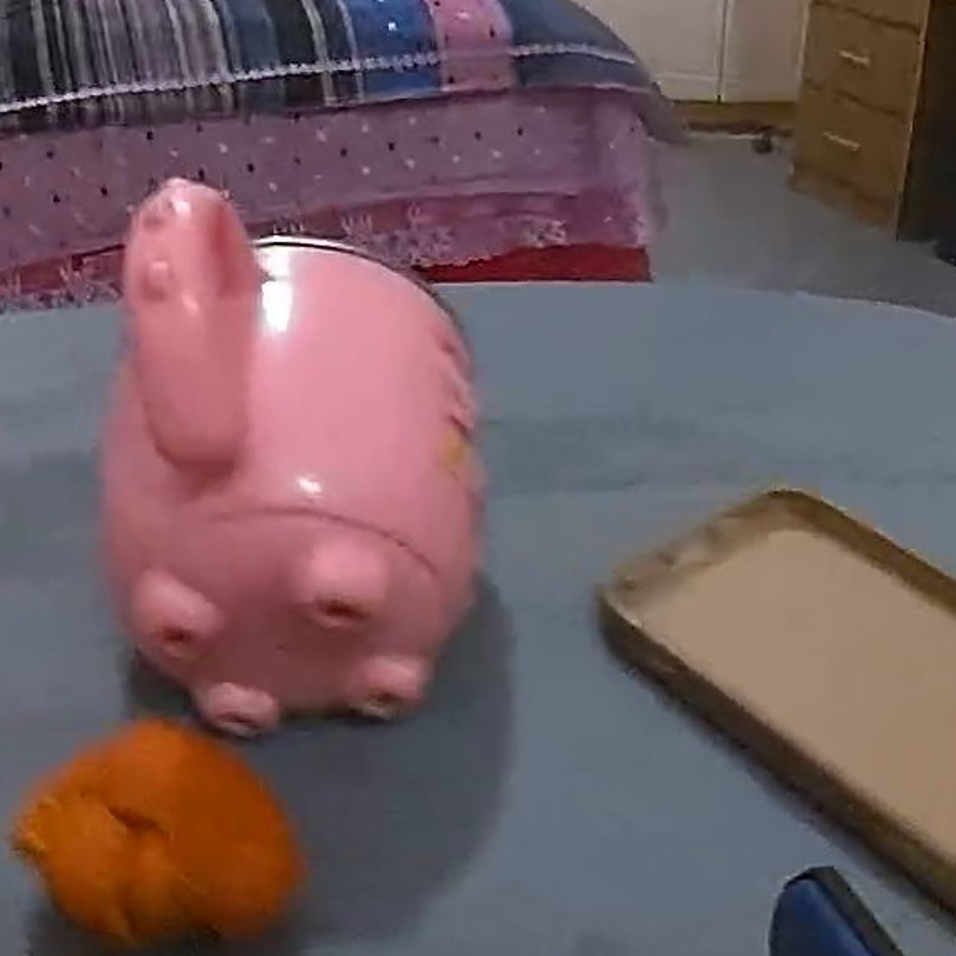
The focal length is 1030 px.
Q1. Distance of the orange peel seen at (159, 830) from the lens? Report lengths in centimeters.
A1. 15.5 cm

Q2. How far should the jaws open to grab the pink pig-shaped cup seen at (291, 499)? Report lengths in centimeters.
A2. 6.9 cm

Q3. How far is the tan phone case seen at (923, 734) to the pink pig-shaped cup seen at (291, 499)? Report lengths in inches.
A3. 5.2 in

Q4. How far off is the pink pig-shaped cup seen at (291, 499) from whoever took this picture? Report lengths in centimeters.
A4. 16.4 cm

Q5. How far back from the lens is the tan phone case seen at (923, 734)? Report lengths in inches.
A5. 7.1 in

